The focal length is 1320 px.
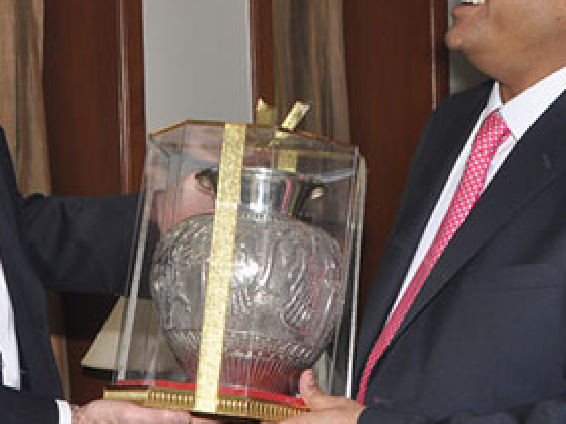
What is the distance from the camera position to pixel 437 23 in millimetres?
4115

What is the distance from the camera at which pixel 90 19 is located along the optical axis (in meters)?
3.42

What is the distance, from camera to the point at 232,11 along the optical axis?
3.58 m

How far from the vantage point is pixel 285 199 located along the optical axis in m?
1.75

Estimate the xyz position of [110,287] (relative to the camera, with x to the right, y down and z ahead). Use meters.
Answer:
(-0.30, 0.13, 2.27)

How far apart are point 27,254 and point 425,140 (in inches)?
25.5

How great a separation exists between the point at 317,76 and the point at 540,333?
2.71 meters

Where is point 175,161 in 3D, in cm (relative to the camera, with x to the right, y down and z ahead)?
(-15, -7, 184)

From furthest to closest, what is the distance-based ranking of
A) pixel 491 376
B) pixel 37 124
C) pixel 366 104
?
1. pixel 366 104
2. pixel 37 124
3. pixel 491 376

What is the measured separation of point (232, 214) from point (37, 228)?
0.64 m

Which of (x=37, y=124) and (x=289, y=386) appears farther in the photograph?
(x=37, y=124)

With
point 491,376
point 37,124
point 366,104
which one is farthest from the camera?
point 366,104

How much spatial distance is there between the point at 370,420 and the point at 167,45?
198cm

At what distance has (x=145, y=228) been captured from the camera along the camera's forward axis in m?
1.88

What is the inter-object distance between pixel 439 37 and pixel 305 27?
43cm

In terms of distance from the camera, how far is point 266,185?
5.73 feet

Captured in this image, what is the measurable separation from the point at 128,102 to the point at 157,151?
59.7 inches

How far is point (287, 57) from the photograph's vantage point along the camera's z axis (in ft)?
13.8

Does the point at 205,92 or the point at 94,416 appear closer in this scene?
the point at 94,416

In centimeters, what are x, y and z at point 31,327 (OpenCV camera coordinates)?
(-37, 17, 192)

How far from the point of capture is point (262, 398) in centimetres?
171

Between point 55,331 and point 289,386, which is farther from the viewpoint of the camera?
point 55,331

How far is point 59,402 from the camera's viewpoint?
6.00ft
